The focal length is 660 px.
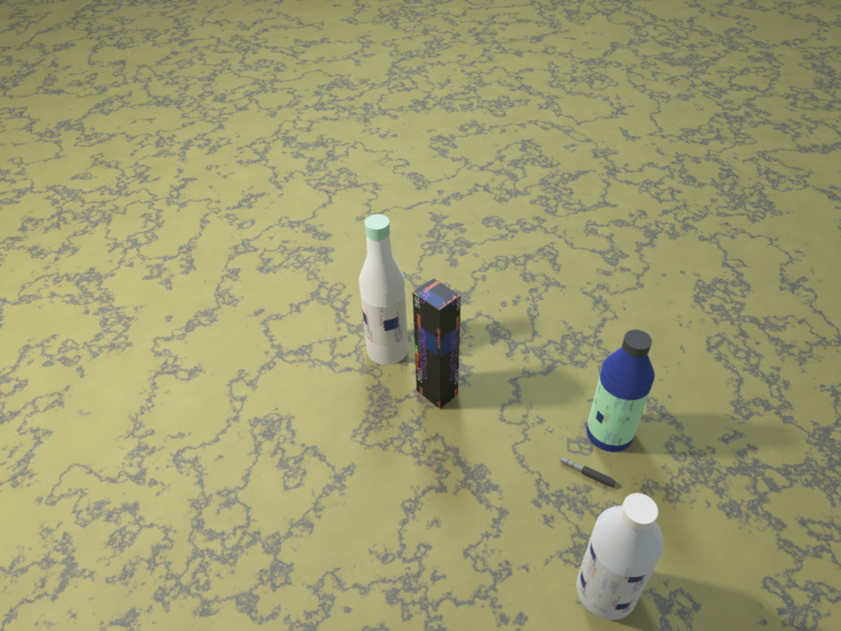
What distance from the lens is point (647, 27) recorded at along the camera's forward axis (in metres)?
1.78

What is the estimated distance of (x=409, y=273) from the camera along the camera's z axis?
108.9cm

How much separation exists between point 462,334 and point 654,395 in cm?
28.1

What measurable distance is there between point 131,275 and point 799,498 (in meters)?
1.02

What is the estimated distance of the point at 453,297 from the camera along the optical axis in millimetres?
774

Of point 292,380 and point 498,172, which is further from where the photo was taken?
point 498,172

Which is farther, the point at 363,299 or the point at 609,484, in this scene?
the point at 363,299

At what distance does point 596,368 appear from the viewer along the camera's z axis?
0.94 metres

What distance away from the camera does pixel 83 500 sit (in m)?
0.80

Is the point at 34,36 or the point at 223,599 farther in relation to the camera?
the point at 34,36

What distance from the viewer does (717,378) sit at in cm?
91.8

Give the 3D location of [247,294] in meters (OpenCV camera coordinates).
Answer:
(-0.278, -0.034, 1.062)

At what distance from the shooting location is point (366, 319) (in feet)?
2.96

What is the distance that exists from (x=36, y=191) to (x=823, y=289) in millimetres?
1417

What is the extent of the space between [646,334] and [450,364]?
243mm

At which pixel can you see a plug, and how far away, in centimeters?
(590,472), 80.5 centimeters

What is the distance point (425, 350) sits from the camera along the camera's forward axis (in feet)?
2.74

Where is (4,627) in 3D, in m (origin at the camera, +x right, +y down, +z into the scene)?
(-0.440, 0.330, 0.699)
